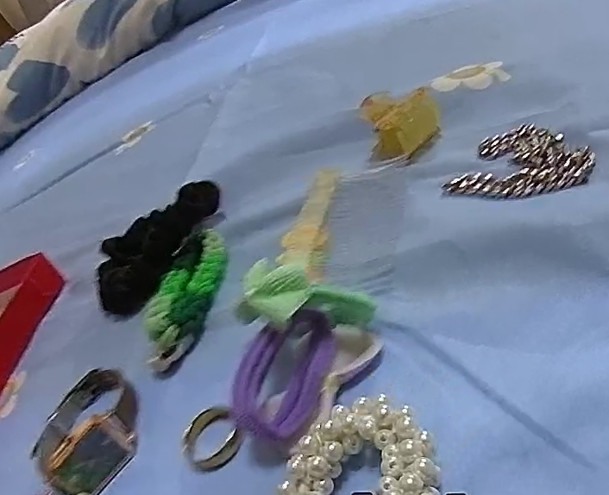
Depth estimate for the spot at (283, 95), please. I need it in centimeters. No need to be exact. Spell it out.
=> Forty centimetres
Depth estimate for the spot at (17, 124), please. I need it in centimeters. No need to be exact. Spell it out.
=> Ninety-one centimetres
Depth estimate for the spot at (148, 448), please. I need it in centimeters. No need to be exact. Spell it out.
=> Nineteen centimetres
